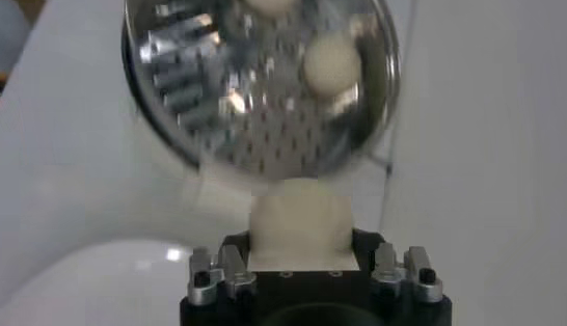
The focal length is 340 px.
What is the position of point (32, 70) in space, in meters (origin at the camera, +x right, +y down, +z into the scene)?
(-0.317, -0.117, 0.431)

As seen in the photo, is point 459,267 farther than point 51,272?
Yes

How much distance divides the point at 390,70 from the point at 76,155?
0.41 m

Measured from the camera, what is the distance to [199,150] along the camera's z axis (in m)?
0.33

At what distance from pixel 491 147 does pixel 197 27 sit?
44.1 cm

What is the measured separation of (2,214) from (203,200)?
272mm

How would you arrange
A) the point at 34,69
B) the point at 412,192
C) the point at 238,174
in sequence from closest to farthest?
the point at 238,174
the point at 34,69
the point at 412,192

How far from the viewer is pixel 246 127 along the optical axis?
1.260ft

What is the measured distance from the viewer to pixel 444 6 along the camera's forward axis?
2.226ft

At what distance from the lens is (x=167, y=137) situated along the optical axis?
32.7 centimetres

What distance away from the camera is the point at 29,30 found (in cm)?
87.7

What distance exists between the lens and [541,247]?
1.317ft

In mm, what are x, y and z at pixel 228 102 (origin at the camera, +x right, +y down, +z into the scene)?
(-60, -67, 378)

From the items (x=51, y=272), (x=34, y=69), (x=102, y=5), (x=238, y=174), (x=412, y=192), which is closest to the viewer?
(x=238, y=174)

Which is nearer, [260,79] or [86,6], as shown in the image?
[260,79]

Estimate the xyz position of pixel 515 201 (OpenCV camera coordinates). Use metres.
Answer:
(0.307, 0.051, 0.445)

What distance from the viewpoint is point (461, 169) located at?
0.53 m

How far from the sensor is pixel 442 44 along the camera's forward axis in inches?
25.72

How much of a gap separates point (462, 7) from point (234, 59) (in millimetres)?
499

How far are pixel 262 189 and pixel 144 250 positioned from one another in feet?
0.69

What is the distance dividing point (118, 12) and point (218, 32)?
0.664 feet

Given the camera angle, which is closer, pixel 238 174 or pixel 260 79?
pixel 238 174

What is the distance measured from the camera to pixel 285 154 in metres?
0.40
